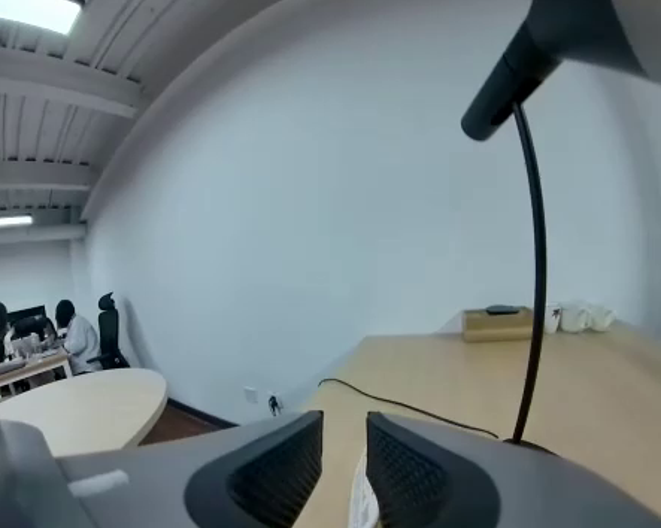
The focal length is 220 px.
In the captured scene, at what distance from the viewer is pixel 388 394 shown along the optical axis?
406 mm

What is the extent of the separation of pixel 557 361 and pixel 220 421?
194.5cm

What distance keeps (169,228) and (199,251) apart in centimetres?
40.3

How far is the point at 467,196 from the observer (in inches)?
27.30

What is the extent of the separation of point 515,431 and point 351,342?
741 millimetres

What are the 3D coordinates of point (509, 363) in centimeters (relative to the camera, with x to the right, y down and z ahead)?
(43.8, 22.8, 41.5)

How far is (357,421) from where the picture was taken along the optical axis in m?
0.336

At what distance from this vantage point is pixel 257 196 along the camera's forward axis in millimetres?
1065

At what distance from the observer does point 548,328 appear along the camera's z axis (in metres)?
0.506

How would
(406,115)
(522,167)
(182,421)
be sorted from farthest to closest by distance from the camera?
(182,421)
(406,115)
(522,167)

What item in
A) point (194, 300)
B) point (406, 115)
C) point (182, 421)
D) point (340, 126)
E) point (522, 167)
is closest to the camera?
point (522, 167)

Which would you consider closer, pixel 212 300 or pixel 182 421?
pixel 212 300

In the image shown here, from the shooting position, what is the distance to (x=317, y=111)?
92.4 cm

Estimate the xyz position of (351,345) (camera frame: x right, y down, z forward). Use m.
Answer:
(0.084, 0.334, 0.883)

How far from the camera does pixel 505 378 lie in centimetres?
35.9

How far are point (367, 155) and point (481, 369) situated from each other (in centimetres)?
80.7

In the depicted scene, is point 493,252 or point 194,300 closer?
point 493,252

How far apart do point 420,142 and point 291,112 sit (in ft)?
1.973

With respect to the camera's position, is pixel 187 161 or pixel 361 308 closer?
pixel 361 308

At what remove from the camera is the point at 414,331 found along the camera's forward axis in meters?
0.776

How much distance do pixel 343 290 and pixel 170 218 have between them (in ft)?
4.351

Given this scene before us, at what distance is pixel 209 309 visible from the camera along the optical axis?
1.253 meters

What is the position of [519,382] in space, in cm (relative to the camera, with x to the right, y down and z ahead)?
(39.0, 23.0, 32.8)
